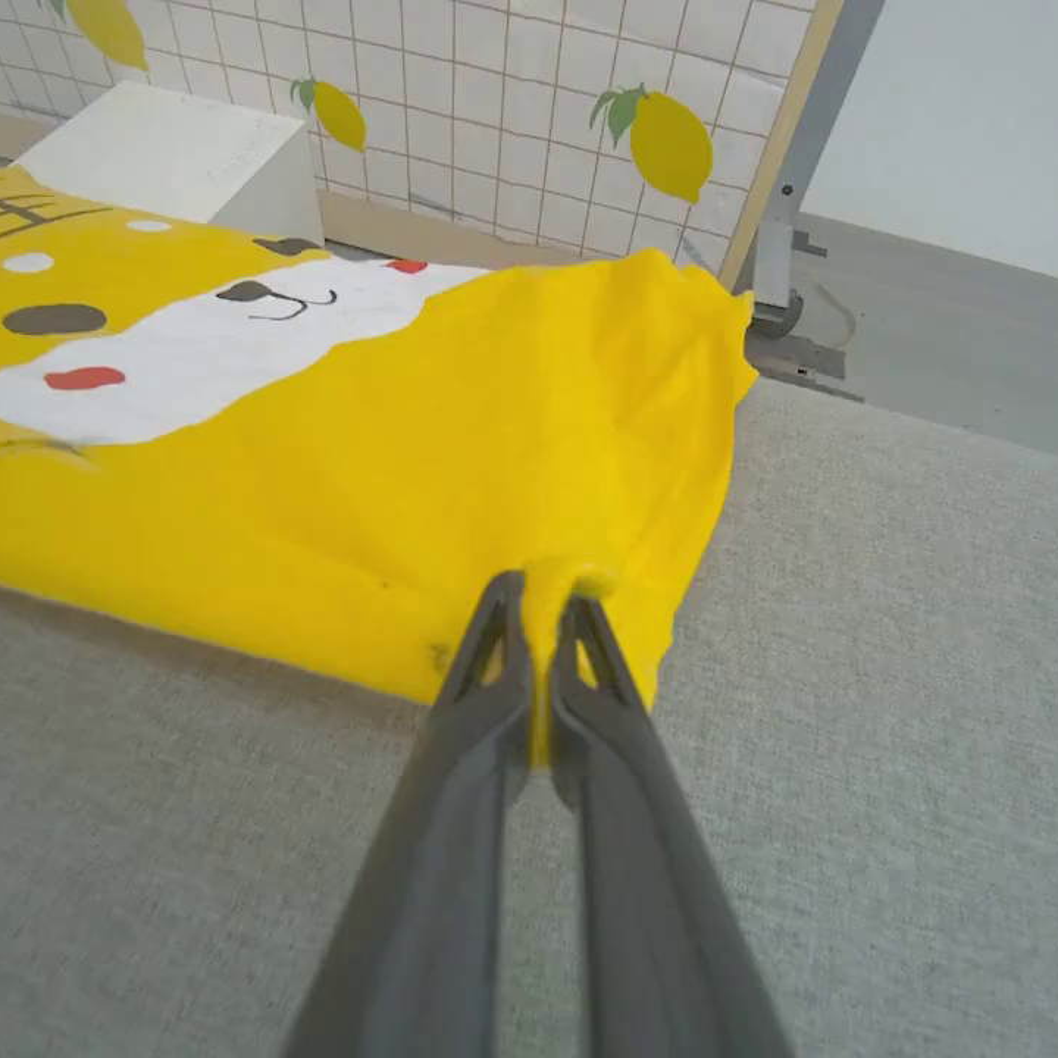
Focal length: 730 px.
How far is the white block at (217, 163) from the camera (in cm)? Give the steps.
Real span ≈ 25.2 cm
Edges: (57, 128), (313, 185)
Span in the image = √((313 − 57)² + (185 − 128)²) = 262 px
Distance = focal length × real span ÷ span in the image = 730 × 25.2 ÷ 262 = 70.2 cm
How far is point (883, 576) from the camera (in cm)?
22.6
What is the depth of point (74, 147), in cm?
69.8
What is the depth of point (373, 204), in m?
0.804
